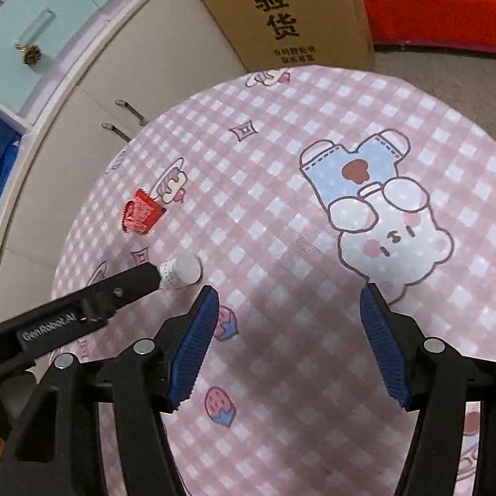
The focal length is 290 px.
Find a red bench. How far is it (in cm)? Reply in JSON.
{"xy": [448, 20], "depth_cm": 86.3}
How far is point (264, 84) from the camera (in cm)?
28.6
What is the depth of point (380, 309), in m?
0.101
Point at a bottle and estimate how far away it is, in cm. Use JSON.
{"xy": [183, 271], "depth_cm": 21.2}
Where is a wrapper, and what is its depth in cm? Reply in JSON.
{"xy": [141, 216], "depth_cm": 24.9}
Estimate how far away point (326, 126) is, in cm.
23.7
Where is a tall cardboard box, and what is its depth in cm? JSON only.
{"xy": [288, 6], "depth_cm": 71.8}
